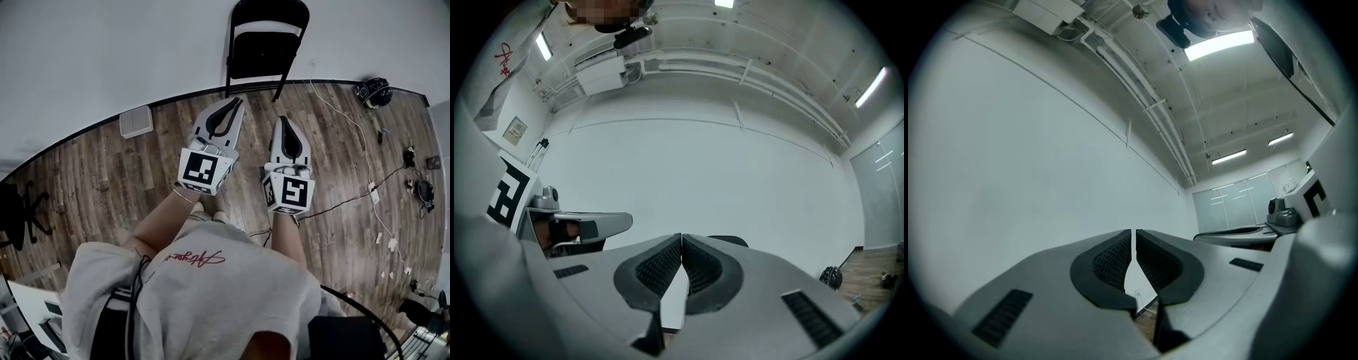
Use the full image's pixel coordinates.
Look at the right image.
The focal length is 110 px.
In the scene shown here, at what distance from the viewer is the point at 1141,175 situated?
1.39m

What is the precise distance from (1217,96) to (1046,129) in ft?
10.30

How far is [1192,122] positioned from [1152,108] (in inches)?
67.35

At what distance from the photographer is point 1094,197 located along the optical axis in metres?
0.76

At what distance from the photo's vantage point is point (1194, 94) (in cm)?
174.7

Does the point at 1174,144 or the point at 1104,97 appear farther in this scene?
the point at 1174,144

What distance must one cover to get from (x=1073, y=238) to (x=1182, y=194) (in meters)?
3.36

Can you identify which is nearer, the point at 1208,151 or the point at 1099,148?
the point at 1099,148

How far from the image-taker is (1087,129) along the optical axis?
32.88 inches

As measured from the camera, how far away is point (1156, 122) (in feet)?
5.08

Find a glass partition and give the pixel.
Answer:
[1238, 204]

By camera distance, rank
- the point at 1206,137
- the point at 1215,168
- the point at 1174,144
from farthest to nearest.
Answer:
the point at 1215,168, the point at 1206,137, the point at 1174,144

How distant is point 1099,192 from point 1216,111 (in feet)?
10.63

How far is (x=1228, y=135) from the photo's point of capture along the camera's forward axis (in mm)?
2639

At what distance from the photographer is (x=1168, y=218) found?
1830 millimetres

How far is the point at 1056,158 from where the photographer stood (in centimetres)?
58.6

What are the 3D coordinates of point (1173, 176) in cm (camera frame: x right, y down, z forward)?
(112.1, -6.7, 280.7)

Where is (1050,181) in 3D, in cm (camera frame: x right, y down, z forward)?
(-47.8, 1.1, 53.4)
